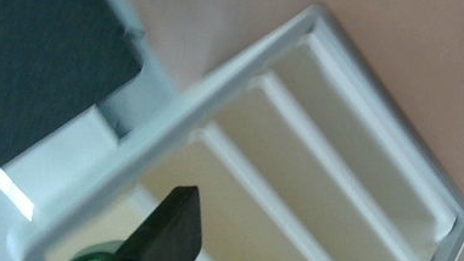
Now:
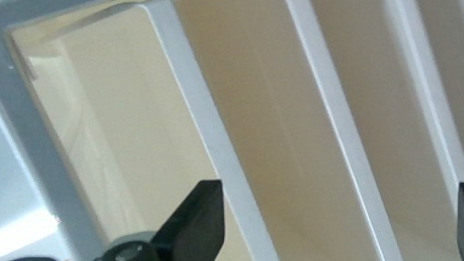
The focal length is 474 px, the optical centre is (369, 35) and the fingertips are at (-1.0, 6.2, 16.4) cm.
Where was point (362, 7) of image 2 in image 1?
[269, 128]
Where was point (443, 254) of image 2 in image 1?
out of view
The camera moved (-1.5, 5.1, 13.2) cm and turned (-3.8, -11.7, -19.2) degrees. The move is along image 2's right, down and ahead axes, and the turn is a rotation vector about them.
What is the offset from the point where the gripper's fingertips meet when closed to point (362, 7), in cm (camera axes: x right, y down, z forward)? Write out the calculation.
In image 1: (269, 128)
Lens distortion: small
With the camera's turn undone = (269, 128) rotated by (3.8, 11.7, 19.2) degrees = (347, 73)
Disparity in y = 73 - 7 = 66 px
Pixels from centre = 73 - 35 = 38 px
Depth = (focal length * move down - pixels from centre * move ahead) / disparity = (474 * 5.1 - 38 * 13.2) / 66 = (2417.4 - 501.6) / 66 = 1915.8 / 66 = 29.0 cm
Right of the camera = (x - centre x) * depth / focal length = (362 - 369) * 29.0 / 474 = -0.4 cm
Down from the camera = (y - centre y) * depth / focal length = (7 - 35) * 29.0 / 474 = -1.7 cm
Offset = (right, down, depth) - fingertips = (-0.4, -1.7, 29.0) - (-1.0, 6.2, 16.4) = (0.6, -7.9, 12.6) cm
If I closed now, would that point be between the fingertips? no
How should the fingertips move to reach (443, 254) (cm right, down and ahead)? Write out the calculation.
In image 1: out of view, so can't triangulate
Depth by eye: about 31.9 cm
Right of the camera = (x - centre x) * depth / focal length = (443 - 369) * 31.9 / 474 = 5.0 cm
Down from the camera = (y - centre y) * depth / focal length = (254 - 35) * 31.9 / 474 = 14.7 cm
Offset = (right, down, depth) - fingertips = (5.0, 14.7, 31.9) - (-1.0, 6.2, 16.4) = (6.0, 8.5, 15.5) cm
If I closed now, would that point be between the fingertips? no
